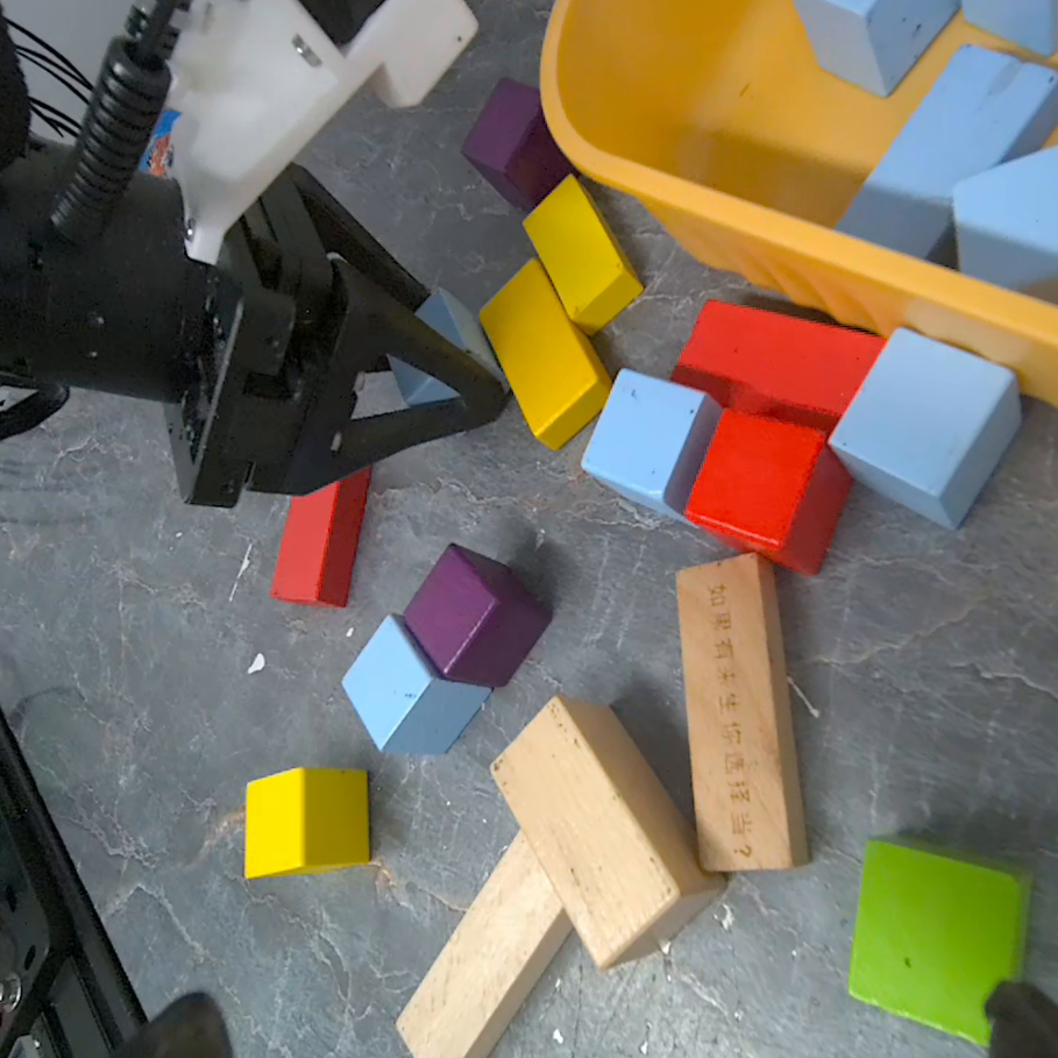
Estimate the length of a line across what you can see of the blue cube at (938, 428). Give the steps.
Actual size ≈ 3.5 cm
Opposite edges: (863, 383), (997, 464)
Size in the image = √((997 − 863)² + (464 − 383)²) = 157 px
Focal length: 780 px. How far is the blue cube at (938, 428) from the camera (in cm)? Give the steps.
Depth = focal length × actual size ÷ size in the image = 780 × 3.5 ÷ 157 = 17.4 cm
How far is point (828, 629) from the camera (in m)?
0.208
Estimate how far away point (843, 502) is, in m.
0.208
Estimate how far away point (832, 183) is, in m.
0.231
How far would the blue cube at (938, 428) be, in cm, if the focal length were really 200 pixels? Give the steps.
Depth = focal length × actual size ÷ size in the image = 200 × 3.5 ÷ 157 = 4.5 cm
